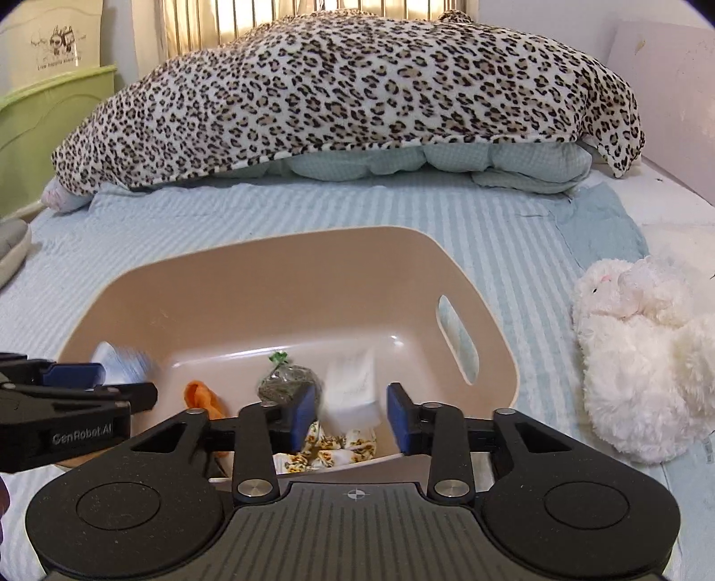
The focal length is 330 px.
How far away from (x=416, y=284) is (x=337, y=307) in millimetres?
78

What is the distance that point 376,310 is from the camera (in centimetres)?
32.0

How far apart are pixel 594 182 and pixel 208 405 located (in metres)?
0.80

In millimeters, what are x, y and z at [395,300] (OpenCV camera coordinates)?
(36, -13, 308)

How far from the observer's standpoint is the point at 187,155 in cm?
62.5

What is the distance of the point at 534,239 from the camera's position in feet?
1.55

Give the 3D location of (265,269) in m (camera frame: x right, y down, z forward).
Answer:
(-0.080, -0.038, 0.282)

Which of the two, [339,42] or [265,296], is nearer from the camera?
[265,296]

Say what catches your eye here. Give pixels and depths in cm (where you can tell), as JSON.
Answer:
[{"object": "flowered cloth", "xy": [339, 452], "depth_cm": 22.3}, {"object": "tan plastic basin", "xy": [277, 267], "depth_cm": 28.3}, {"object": "white packet", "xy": [351, 384]}, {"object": "white plush toy", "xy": [639, 362], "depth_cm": 18.2}, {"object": "leopard-print blanket", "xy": [349, 90], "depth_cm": 51.4}, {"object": "green headboard", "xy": [40, 143]}]

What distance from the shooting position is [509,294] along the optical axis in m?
0.37

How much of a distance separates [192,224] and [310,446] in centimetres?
49.1

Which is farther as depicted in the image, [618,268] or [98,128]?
[98,128]

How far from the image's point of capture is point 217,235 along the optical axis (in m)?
0.51

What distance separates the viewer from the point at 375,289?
308mm

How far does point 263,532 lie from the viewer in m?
0.04

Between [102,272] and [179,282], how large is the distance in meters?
0.32

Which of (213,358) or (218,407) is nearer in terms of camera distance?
(218,407)

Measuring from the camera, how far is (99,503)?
41 millimetres
